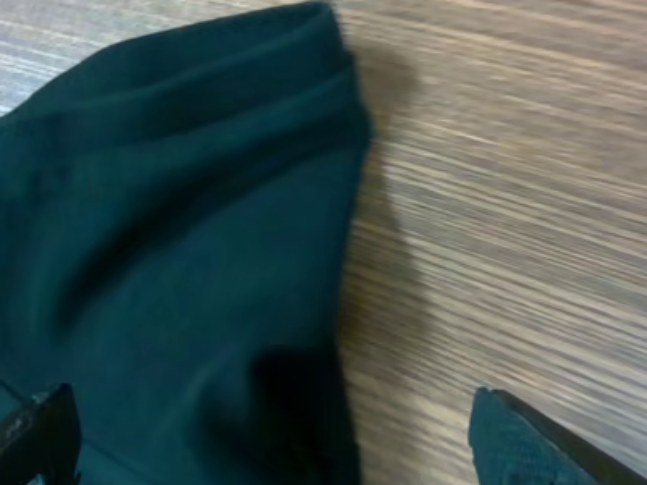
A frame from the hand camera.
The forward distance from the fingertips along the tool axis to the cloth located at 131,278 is 7.1 cm.
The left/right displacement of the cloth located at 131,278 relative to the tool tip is 4.9 cm left.
